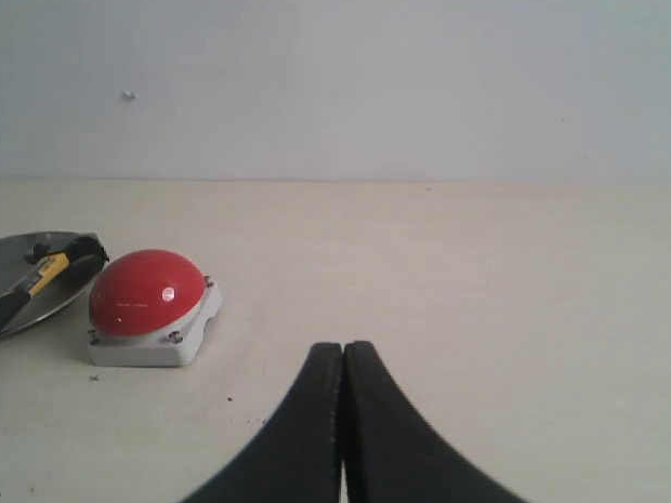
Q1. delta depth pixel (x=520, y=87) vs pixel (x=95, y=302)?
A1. My estimate is 18.5 cm.

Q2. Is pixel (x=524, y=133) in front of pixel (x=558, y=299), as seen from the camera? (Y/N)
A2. N

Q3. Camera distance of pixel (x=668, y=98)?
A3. It's about 56.8 cm away.

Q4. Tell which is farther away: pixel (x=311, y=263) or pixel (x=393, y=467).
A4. Farther: pixel (x=311, y=263)

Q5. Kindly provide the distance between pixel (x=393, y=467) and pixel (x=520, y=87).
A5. The distance is about 59.4 cm.

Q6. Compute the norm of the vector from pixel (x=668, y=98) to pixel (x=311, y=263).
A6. Roughly 41.9 cm.

